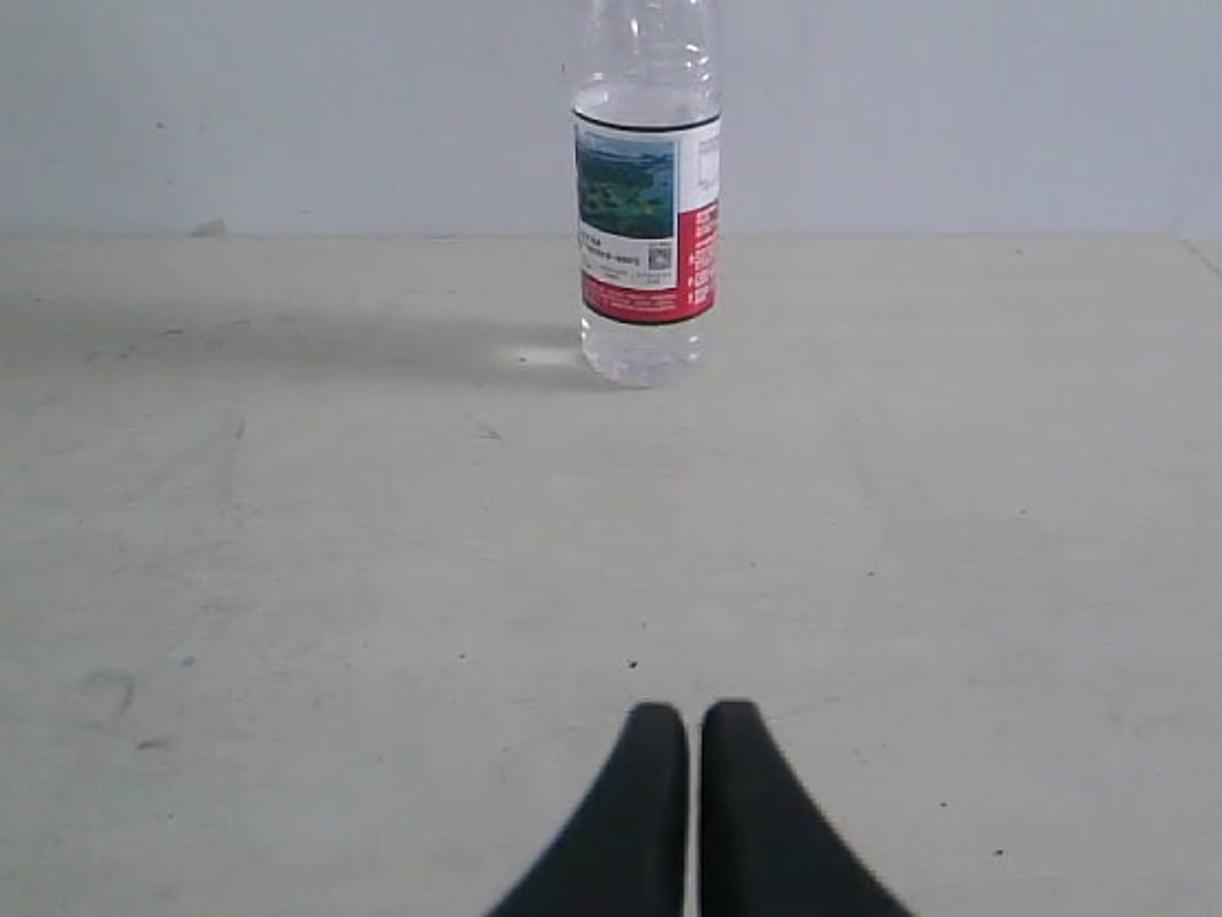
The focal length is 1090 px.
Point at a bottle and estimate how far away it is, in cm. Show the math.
Pixel: (647, 65)
Opposite edges: (578, 193), (718, 193)
Size in pixels = 718 − 578 = 140 px
Actual size ≈ 6.2 cm
Depth = focal length × actual size ÷ size in pixels = 1090 × 6.2 ÷ 140 = 48.3 cm
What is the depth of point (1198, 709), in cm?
35.8
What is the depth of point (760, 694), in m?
0.36
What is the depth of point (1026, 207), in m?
0.66
